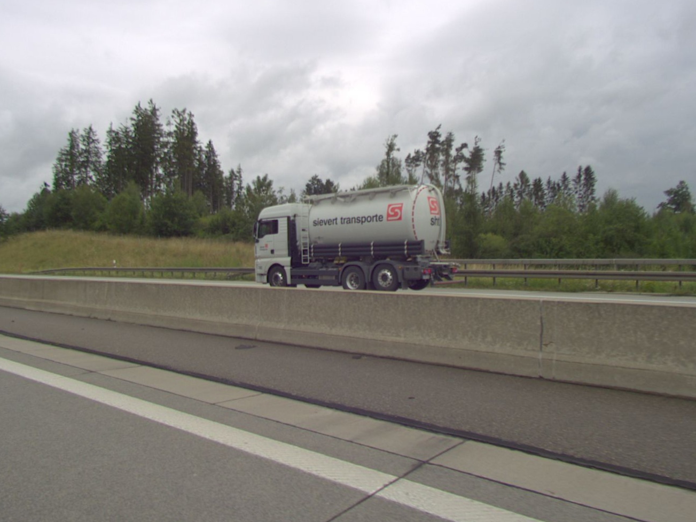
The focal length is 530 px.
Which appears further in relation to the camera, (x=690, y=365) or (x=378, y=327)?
(x=378, y=327)

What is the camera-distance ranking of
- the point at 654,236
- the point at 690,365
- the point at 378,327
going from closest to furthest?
the point at 690,365 → the point at 378,327 → the point at 654,236

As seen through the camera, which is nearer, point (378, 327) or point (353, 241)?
point (378, 327)

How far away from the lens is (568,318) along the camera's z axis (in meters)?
6.21

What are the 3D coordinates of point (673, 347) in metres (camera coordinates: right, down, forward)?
(3.27, 0.84, 5.58)

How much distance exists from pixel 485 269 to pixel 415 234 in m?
2.51

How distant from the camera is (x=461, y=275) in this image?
55.6 feet

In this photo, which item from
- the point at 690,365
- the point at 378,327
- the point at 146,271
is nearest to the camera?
the point at 690,365

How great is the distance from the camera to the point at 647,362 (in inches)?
223

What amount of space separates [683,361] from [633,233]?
129 feet

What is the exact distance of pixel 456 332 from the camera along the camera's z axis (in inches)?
276

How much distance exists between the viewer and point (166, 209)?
6537 cm

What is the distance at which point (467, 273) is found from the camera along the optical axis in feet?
55.0

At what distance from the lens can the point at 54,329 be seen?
11187 mm

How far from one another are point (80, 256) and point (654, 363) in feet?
205

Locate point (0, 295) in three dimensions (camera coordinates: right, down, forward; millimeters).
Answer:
(-11148, 1083, 16523)

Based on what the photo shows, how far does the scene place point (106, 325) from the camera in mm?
11614

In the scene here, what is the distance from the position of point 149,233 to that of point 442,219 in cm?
5836

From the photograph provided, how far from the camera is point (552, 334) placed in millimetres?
6266

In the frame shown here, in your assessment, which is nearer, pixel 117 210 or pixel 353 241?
pixel 353 241

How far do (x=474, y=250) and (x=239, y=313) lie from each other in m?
9.36

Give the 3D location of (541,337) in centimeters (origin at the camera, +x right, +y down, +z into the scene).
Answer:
(225, 86, 636)

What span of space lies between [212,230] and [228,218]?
10.4 ft
